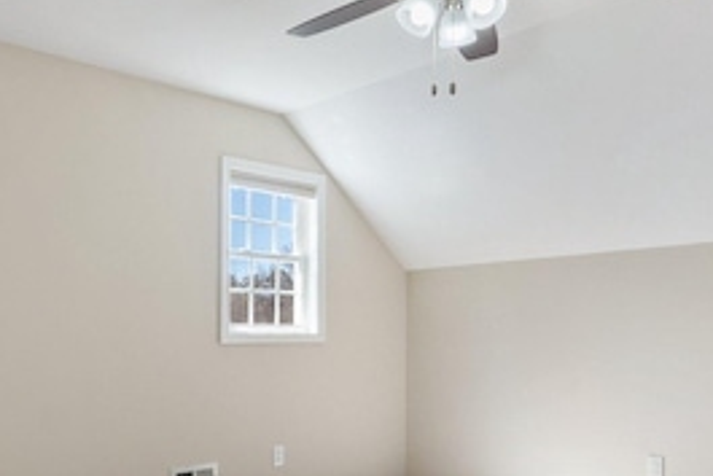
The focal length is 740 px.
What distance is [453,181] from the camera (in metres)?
4.67

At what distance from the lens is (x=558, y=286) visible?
15.5ft

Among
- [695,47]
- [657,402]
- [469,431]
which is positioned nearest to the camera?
[695,47]

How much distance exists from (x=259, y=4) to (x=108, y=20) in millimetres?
684

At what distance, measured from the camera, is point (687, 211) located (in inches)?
160

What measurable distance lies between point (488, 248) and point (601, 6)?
1.88m

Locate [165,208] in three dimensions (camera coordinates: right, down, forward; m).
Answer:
(-1.06, -0.14, 4.16)

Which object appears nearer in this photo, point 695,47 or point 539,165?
point 695,47

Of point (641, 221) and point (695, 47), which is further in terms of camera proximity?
point (641, 221)

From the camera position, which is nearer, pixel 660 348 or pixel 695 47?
pixel 695 47

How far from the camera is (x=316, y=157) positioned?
16.6 ft

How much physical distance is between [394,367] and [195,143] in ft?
7.07

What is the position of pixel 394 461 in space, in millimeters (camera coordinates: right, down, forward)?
(275, 1658, 5268)

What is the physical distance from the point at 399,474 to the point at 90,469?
2.45 m

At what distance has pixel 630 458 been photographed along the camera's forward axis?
422 cm

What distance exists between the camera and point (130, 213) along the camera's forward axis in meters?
4.00

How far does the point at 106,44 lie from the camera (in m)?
3.68

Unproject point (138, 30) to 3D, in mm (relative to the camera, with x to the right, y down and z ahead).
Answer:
(-993, -902, 3542)

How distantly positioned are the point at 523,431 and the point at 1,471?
3100 mm

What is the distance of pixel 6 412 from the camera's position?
3.38 m

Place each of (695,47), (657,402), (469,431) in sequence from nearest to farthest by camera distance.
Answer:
(695,47)
(657,402)
(469,431)

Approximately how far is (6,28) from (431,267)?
10.1ft

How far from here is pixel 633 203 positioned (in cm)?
419
